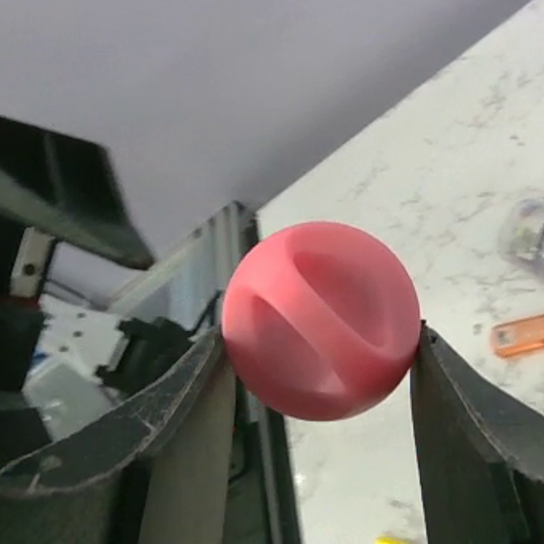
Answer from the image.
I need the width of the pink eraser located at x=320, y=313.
Approximately 0.040 meters.
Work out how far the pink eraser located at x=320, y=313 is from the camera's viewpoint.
Approximately 0.120 meters.
